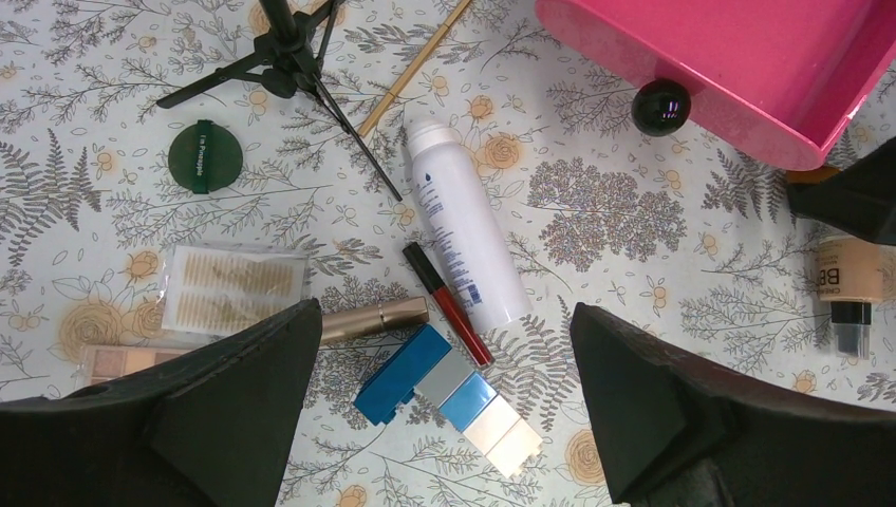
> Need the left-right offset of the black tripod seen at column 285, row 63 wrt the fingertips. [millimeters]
101 millimeters to the left
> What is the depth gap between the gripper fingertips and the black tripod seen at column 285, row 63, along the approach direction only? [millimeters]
192 millimeters
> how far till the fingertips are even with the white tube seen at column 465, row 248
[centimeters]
11.8 centimeters
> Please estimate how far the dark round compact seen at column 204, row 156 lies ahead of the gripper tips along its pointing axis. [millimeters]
180 millimeters
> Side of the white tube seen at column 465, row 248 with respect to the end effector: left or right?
right
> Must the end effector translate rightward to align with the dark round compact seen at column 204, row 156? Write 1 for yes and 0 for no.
0
